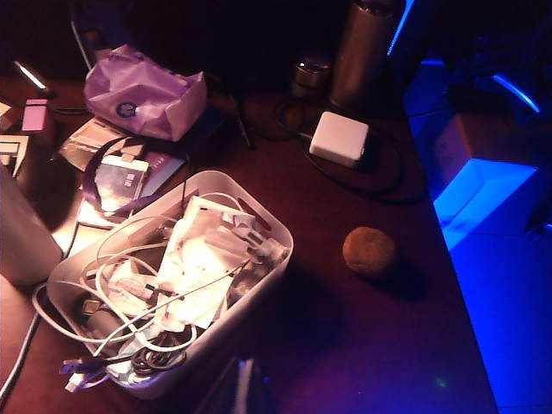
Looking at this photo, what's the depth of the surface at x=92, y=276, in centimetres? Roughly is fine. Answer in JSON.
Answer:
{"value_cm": 41}
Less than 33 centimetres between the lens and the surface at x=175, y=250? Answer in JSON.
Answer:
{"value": false}
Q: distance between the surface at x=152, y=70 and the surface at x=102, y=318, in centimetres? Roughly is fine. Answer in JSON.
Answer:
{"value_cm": 32}
